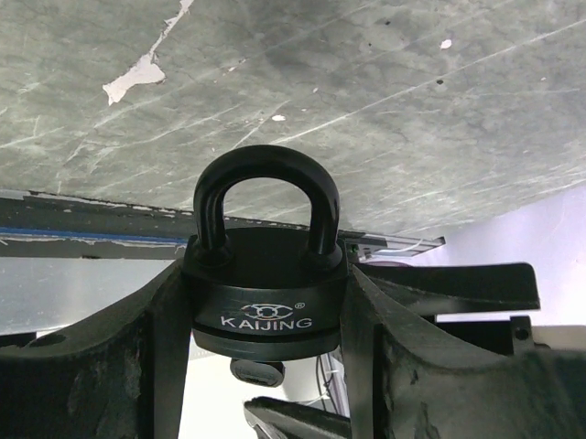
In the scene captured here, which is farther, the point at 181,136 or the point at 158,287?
the point at 181,136

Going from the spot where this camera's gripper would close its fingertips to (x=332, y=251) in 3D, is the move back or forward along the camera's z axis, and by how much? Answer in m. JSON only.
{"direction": "back", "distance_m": 0.023}

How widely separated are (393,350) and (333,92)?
6.74 inches

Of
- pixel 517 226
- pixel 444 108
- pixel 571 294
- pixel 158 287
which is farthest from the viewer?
pixel 517 226

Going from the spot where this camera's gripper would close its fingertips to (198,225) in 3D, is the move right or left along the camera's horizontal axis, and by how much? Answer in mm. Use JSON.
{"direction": "left", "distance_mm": 20}

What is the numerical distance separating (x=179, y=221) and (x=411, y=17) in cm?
24.6

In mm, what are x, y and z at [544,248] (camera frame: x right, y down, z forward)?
(398, 46, 627)

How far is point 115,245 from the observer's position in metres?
0.35

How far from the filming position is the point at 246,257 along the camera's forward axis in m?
0.13

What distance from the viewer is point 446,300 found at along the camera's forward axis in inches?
7.53

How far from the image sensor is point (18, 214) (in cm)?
26.8

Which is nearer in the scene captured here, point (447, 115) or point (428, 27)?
point (428, 27)

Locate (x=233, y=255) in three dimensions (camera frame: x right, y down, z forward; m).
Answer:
(-0.019, 0.012, 0.128)

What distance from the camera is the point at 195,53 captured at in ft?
0.55

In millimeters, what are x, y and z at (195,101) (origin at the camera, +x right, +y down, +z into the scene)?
(-49, -59, 199)

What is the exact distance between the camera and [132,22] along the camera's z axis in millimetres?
147

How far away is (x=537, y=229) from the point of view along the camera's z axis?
636 mm

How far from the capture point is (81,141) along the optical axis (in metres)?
0.21

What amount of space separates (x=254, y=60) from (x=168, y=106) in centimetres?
5.1

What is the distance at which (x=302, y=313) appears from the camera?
12.2cm

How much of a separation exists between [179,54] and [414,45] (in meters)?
0.11

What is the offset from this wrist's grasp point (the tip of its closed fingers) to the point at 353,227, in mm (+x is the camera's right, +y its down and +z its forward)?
(83, -9, 342)

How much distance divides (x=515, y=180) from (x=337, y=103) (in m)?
0.33

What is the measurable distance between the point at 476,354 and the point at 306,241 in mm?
75

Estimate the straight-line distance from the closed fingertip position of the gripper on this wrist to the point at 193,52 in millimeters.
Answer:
98

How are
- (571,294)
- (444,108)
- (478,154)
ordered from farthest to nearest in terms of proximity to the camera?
(571,294) > (478,154) > (444,108)

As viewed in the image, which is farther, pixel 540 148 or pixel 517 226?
pixel 517 226
